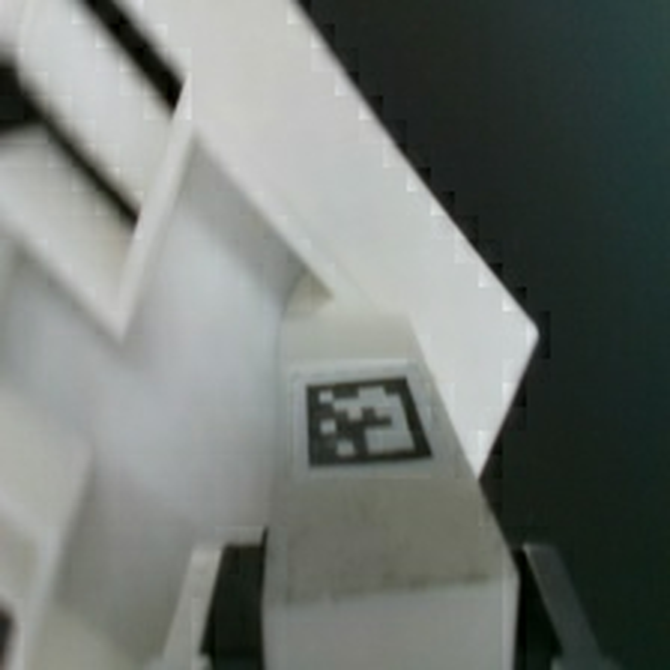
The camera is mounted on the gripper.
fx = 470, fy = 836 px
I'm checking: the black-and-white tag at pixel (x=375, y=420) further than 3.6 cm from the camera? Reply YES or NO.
YES.
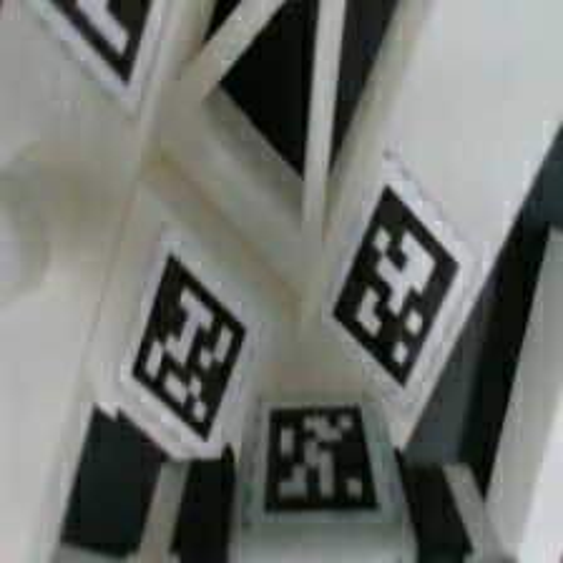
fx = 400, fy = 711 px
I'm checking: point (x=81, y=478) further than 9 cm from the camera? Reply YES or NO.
YES.
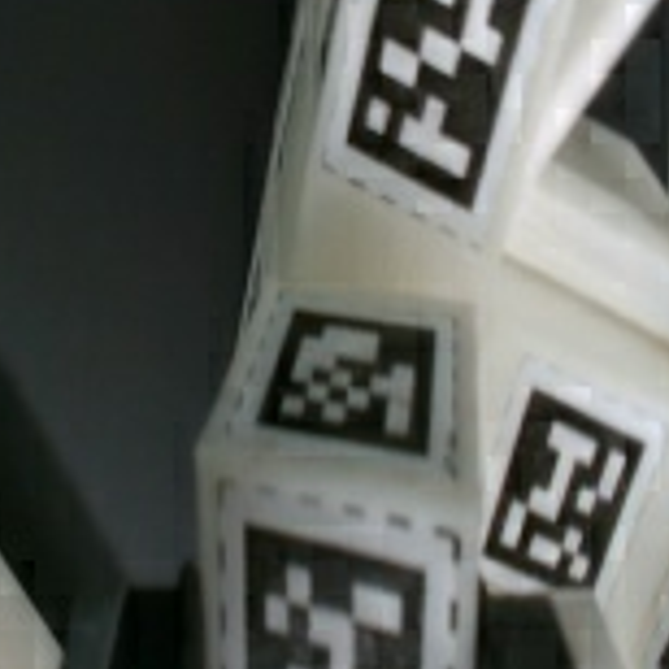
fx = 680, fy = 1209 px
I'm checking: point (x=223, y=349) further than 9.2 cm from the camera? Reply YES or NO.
YES.
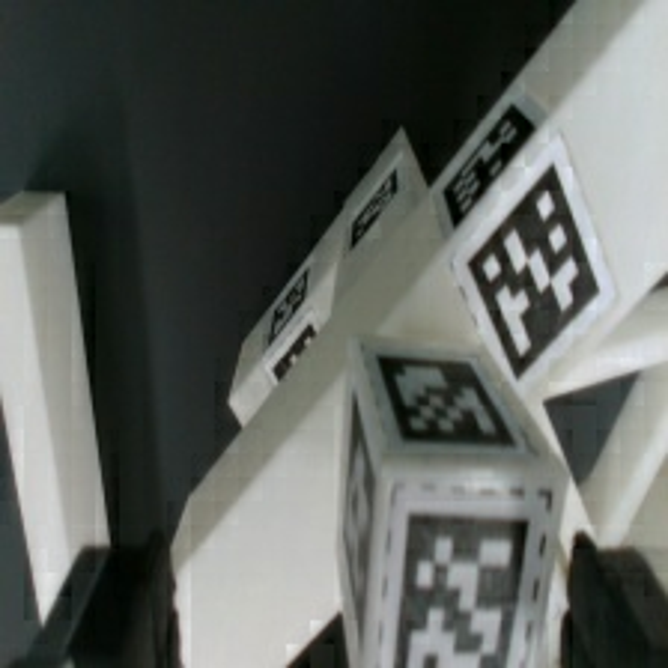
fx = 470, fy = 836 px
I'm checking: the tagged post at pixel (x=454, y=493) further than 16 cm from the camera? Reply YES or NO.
NO.
